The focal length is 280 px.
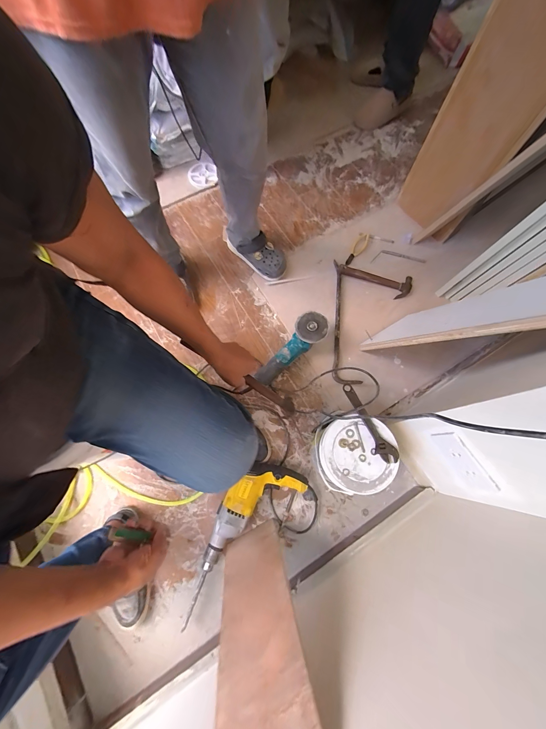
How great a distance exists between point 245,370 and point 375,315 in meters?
0.62

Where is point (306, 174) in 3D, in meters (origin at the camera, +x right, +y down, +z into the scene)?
(0.133, -0.762, 1.112)

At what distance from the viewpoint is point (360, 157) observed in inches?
45.70

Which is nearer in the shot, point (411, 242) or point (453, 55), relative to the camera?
point (411, 242)

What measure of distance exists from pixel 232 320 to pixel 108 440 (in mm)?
624

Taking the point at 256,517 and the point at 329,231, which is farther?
the point at 329,231

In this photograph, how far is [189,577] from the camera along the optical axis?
72.1 centimetres

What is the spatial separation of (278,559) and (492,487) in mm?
440

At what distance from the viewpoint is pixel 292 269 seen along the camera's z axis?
970mm

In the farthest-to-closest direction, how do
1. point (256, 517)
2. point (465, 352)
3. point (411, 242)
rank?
point (411, 242)
point (465, 352)
point (256, 517)

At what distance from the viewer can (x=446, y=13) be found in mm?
1335

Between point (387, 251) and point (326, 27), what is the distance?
1062 millimetres

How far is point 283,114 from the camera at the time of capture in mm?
1120

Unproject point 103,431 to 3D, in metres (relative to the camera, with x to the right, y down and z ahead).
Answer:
(-0.228, 0.090, 0.372)

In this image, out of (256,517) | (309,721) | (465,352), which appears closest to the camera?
(309,721)

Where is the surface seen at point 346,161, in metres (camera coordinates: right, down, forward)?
(0.316, -0.875, 1.197)

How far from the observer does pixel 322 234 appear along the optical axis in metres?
1.05

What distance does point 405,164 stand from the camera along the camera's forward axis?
1073 mm

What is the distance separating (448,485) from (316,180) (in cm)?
115.1

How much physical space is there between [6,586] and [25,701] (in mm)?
545

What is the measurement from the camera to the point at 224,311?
3.129 feet

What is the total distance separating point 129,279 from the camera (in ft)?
1.24

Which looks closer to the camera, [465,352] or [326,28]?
[465,352]
